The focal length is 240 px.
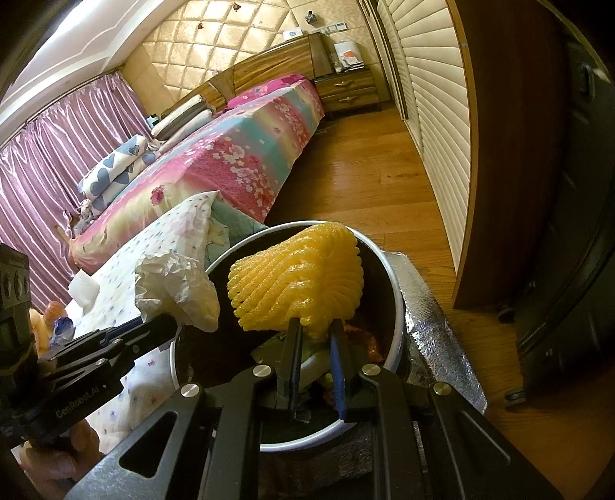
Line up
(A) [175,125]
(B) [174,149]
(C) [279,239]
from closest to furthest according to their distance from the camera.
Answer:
(C) [279,239], (B) [174,149], (A) [175,125]

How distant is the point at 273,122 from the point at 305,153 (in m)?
0.529

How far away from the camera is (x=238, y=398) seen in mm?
61

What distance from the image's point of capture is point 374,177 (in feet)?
3.515

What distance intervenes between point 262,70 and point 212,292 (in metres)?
2.529

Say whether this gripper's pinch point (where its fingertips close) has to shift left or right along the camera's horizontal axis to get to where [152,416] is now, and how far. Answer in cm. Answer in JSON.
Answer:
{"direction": "left", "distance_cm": 4.8}

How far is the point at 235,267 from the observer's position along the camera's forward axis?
14.3 centimetres

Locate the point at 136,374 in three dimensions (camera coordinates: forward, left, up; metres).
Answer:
(0.153, 0.159, -0.099)

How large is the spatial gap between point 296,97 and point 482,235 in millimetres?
1561

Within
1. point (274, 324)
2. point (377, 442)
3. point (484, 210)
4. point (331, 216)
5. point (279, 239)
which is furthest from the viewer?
point (331, 216)

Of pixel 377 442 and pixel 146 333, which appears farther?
pixel 146 333

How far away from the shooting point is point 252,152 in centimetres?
85.2

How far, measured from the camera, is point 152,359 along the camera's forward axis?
0.161m

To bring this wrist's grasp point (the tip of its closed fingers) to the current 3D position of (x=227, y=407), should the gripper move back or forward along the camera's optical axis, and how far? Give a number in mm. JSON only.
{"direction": "back", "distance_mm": 73}

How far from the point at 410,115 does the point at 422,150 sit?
413mm

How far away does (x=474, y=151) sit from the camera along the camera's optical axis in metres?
0.258

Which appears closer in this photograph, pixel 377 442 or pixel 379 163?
pixel 377 442

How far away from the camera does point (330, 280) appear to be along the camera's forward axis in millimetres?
109

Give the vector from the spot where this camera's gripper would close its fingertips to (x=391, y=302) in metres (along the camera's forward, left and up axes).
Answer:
(0.023, -0.052, 0.011)

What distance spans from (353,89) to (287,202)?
4.517 feet

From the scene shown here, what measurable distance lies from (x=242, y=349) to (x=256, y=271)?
146 millimetres

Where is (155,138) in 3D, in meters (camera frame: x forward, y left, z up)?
(1.511, 1.366, 1.096)

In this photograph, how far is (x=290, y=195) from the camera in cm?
121.3

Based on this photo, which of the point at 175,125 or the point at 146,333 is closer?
the point at 146,333

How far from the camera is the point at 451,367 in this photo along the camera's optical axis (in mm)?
295

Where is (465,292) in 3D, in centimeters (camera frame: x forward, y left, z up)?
(48.9, -37.4, -6.9)

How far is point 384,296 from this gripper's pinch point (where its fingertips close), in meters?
0.067
